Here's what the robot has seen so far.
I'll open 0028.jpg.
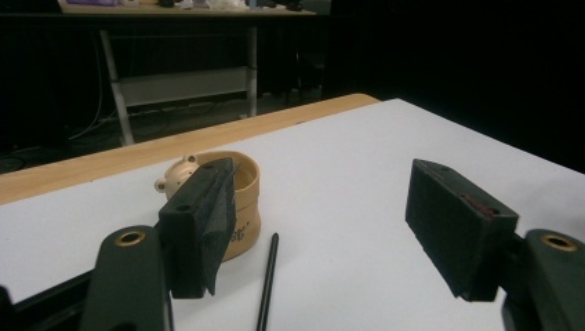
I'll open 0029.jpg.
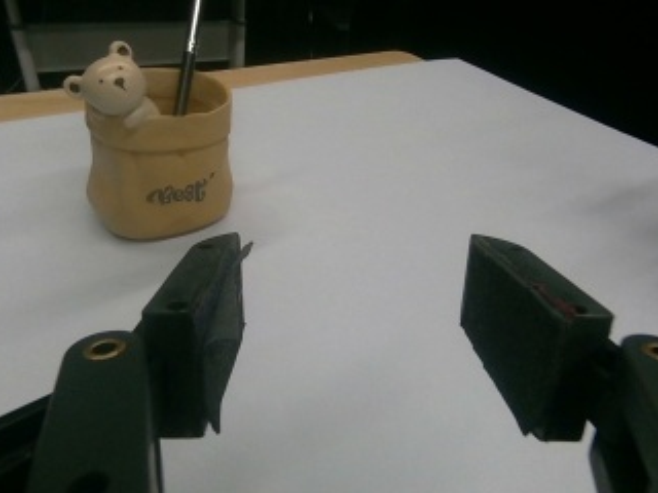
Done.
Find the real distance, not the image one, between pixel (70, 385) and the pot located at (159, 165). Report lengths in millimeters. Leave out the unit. 190
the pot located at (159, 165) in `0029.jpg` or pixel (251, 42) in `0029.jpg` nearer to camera pot located at (159, 165) in `0029.jpg`
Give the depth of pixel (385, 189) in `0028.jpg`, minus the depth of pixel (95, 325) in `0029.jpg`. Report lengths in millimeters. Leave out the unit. 180
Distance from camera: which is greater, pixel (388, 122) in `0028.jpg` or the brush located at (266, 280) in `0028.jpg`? pixel (388, 122) in `0028.jpg`
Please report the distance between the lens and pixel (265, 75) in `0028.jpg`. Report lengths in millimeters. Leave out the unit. 2343
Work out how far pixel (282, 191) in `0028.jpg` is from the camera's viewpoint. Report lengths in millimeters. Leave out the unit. 364
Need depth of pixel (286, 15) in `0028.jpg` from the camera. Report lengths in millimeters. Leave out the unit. 1198
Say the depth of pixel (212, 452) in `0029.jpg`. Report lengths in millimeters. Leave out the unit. 172
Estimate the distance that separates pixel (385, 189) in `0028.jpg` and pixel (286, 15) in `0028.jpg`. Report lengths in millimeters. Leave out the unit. 1041
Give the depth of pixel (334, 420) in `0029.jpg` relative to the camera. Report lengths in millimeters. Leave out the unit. 194
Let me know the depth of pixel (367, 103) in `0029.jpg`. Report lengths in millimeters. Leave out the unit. 479
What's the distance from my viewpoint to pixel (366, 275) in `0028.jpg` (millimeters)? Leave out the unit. 273
